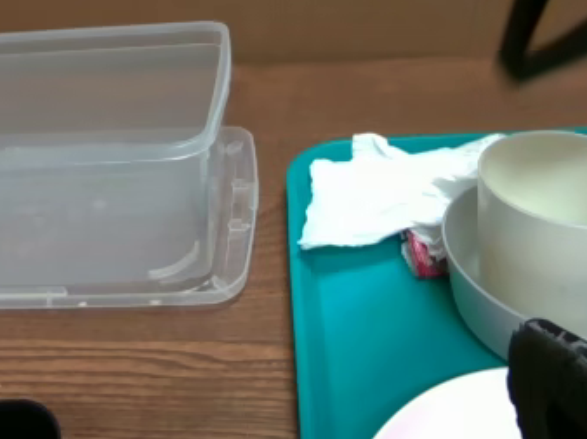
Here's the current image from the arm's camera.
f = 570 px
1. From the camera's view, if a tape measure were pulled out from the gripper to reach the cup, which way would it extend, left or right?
right
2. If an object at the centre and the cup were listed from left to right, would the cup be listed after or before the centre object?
after
